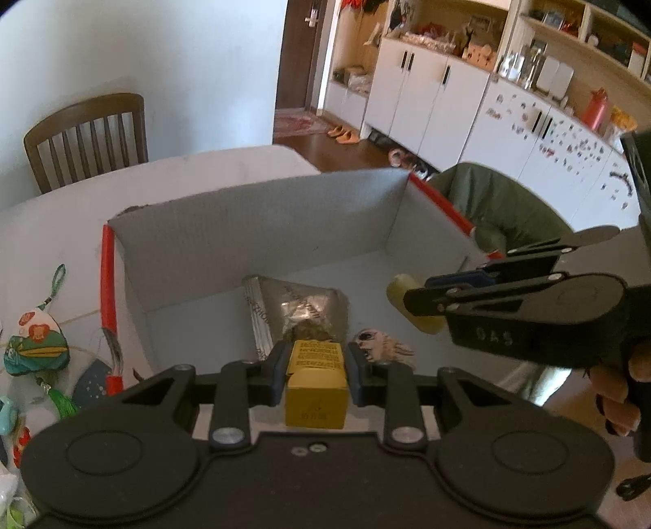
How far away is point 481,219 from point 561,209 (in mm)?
1182

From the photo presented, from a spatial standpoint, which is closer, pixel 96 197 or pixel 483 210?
pixel 96 197

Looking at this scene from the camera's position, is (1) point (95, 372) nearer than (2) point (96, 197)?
Yes

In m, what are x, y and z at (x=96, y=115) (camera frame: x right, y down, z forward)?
(-0.728, -0.527, 0.677)

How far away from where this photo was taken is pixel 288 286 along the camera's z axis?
253 millimetres

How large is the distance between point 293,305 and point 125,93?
981mm

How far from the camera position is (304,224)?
276 millimetres

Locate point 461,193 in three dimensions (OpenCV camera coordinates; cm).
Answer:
(31.2, -18.7, 60.3)

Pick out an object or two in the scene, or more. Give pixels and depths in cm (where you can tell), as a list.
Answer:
- white counter [49, 228]
- shiny silver bag [297, 309]: 23.0 cm
- small yellow box [316, 387]: 12.0 cm
- green tassel [35, 348]
- big white box [265, 228]: 25.8 cm

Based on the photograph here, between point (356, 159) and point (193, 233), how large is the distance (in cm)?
221.8

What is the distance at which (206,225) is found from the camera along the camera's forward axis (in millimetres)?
226

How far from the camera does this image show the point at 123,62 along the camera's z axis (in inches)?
26.59

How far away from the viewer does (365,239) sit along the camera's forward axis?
33.0cm

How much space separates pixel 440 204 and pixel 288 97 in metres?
2.974

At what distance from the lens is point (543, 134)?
3.827ft

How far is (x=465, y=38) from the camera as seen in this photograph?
1.476 meters

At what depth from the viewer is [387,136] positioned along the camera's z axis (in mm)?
2277

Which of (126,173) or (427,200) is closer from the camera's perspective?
(427,200)
